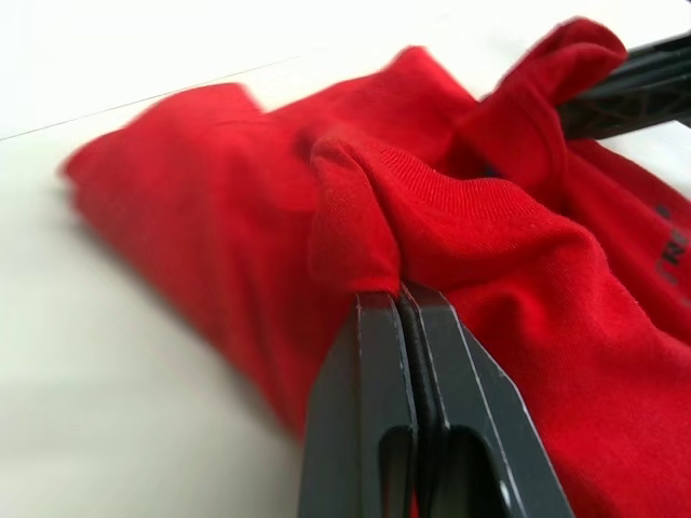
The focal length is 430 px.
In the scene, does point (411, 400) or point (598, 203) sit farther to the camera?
point (598, 203)

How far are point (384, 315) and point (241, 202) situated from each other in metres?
0.064

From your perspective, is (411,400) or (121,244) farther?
(121,244)

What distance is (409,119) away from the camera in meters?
0.174

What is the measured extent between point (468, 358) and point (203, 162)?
95 millimetres

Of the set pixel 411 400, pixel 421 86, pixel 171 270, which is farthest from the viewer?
pixel 421 86

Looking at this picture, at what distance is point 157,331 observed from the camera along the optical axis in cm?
12.6

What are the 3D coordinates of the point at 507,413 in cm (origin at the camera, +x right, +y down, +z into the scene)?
(2.3, 2.2, 6.0)

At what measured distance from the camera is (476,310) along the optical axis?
98 millimetres

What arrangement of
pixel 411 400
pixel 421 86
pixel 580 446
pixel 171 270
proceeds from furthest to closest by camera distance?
pixel 421 86 > pixel 171 270 > pixel 580 446 > pixel 411 400

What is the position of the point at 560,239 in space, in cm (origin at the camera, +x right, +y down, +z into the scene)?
(5.2, -0.4, 10.0)

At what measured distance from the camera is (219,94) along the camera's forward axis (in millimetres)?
160

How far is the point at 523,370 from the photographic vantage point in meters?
0.091

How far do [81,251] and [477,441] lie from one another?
0.134 m

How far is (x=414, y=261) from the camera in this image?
9.4cm

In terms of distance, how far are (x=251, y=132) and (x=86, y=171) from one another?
0.172 ft

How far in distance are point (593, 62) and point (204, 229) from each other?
13.0 centimetres

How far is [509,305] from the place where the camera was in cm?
9.7

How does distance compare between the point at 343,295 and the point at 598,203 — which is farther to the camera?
the point at 598,203

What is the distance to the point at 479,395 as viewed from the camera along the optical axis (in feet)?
0.201

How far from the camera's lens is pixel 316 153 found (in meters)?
0.100

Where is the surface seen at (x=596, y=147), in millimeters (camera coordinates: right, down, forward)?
(101, -44, 167)

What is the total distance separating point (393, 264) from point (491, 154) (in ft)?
0.236
